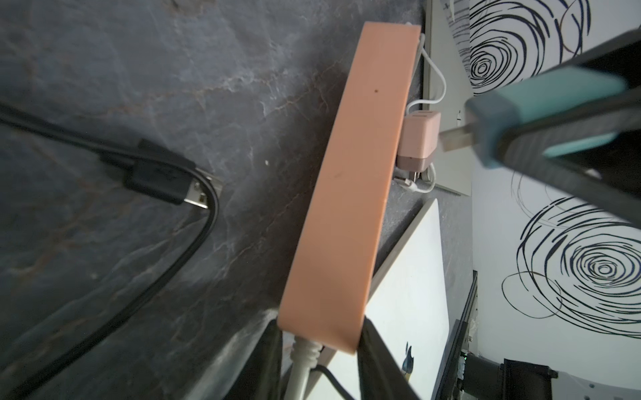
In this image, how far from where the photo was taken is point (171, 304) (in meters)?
0.079

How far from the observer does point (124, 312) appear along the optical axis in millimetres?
69

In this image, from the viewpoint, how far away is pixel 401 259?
202 millimetres

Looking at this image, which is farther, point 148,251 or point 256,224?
point 256,224

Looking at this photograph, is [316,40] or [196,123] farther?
[316,40]

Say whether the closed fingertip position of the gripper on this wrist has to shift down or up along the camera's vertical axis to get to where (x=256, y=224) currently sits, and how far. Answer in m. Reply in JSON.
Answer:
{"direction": "up", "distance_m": 0.041}

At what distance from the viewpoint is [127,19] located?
6.9 centimetres

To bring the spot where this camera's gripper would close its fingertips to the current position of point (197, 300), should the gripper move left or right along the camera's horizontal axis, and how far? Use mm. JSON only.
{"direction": "left", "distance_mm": 46}

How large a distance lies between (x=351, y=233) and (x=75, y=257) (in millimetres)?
86

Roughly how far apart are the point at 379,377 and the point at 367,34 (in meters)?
0.147

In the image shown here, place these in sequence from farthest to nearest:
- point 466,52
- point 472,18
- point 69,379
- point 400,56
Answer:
point 472,18 > point 466,52 > point 400,56 > point 69,379

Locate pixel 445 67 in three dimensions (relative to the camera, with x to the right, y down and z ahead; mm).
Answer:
(174, -172, 305)

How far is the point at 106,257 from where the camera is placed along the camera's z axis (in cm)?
6.6

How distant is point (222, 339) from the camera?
0.093m

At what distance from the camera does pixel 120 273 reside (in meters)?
0.069

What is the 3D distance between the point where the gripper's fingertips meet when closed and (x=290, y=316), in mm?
18

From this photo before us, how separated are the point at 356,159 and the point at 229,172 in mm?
55

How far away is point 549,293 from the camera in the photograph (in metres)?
0.569

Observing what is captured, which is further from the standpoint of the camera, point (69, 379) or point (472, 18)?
point (472, 18)

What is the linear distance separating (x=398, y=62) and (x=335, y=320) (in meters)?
0.119

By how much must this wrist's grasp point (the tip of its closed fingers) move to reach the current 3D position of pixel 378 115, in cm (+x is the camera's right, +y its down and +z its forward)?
(2.9, -9.0, 1.2)

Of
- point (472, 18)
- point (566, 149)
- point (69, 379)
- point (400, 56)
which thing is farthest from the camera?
point (472, 18)

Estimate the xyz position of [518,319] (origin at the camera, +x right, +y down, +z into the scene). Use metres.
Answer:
(0.560, 0.307, 0.623)

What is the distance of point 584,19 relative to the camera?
449mm

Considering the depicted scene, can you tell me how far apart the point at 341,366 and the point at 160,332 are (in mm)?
102

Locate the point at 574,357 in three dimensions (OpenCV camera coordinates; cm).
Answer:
(65.4, 36.9, 56.7)

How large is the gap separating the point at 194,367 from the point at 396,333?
6.48 inches
